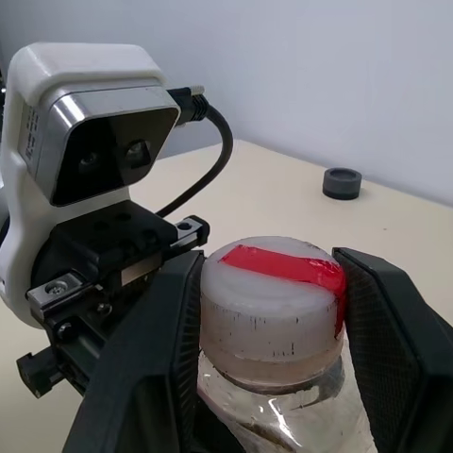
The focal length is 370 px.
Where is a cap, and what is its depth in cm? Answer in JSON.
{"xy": [270, 329], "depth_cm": 8.4}
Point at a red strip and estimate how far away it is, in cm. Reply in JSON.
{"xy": [321, 273], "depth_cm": 9.2}
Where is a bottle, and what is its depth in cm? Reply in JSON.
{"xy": [276, 379], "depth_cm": 9.2}
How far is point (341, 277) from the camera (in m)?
0.092
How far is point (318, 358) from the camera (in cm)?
9.0
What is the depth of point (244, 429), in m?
0.103
